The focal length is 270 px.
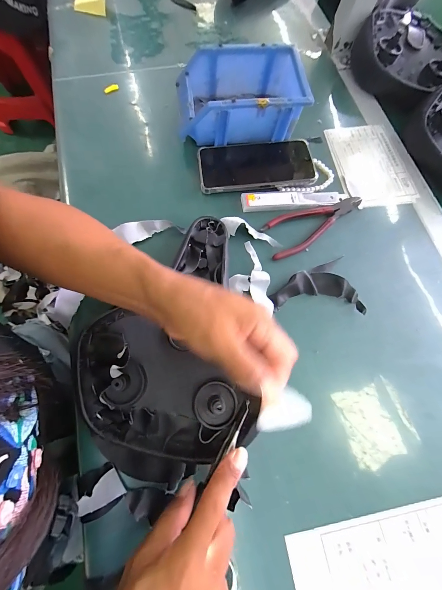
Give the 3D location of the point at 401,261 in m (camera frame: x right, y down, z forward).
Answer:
(0.244, -0.048, 0.375)

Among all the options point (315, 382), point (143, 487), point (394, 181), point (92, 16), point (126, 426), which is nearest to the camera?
point (126, 426)

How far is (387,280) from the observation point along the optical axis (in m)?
0.366

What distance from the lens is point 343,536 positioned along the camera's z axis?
0.292 m

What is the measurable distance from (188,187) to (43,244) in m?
0.228

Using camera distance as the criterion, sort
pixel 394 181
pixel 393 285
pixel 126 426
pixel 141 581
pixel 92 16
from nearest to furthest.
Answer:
pixel 141 581
pixel 126 426
pixel 393 285
pixel 394 181
pixel 92 16

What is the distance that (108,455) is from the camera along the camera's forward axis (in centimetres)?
28.3

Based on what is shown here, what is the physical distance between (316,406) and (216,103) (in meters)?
0.387

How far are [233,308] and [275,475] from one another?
21.0 centimetres

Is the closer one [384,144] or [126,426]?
[126,426]

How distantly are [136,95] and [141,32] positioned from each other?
0.193 m

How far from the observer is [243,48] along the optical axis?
0.359 metres

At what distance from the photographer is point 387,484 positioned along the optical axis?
304 millimetres

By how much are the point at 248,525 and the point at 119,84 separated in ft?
2.036

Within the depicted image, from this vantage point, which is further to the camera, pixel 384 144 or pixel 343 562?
pixel 384 144

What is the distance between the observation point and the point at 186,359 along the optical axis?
271mm

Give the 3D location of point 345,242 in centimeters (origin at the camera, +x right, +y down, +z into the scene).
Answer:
(16.9, -7.5, 37.0)

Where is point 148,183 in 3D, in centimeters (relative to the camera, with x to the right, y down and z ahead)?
(-11.3, -17.4, 38.9)

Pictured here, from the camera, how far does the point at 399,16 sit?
453 millimetres

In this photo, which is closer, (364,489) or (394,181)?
(364,489)

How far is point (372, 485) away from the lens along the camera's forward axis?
0.992 ft

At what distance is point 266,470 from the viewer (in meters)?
0.299

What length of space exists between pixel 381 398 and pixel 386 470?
0.230ft
